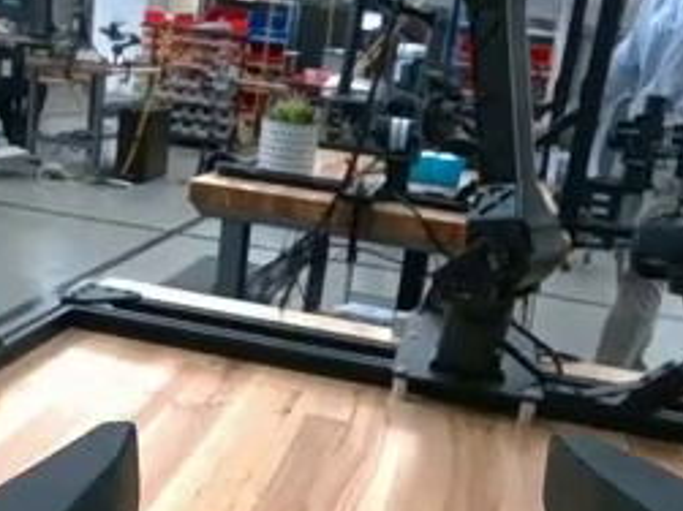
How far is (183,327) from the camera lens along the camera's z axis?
83.1 centimetres

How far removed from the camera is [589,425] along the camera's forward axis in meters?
0.762

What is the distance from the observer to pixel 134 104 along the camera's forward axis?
16.023 ft

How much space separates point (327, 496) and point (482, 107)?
35.0 centimetres

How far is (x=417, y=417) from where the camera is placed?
2.407 ft

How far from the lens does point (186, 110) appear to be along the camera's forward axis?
4874 millimetres

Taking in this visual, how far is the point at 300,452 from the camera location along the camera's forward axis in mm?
635

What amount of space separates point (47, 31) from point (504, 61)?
4636mm

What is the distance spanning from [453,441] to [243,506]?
21.2cm

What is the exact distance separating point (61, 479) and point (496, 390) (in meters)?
0.699

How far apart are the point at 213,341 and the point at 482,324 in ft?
0.811

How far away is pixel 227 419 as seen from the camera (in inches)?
26.47

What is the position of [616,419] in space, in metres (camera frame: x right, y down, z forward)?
(0.232, 0.141, 0.757)

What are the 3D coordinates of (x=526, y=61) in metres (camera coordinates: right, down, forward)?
(0.147, -0.155, 0.738)

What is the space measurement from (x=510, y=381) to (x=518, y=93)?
245 mm

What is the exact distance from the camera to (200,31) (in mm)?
4736

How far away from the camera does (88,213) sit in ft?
15.691

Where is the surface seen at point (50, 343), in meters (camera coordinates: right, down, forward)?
(-0.267, 0.081, 0.784)
